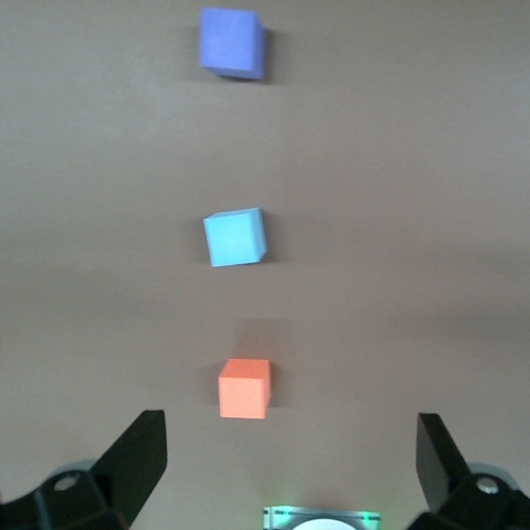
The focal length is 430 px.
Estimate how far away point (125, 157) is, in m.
0.564
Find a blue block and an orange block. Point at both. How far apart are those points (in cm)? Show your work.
Blue block: pixel (231, 52), depth ≈ 47.3 cm
Orange block: pixel (244, 380), depth ≈ 58.1 cm
Difference in the image plane ≈ 39.4 cm
Depth difference = 58.1 − 47.3 = 10.8 cm
Total distance = √(difference in the image plane² + depth difference²) = √(39.4² + 10.8²) = 40.9 cm
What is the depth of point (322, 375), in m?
0.640
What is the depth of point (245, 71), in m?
0.484
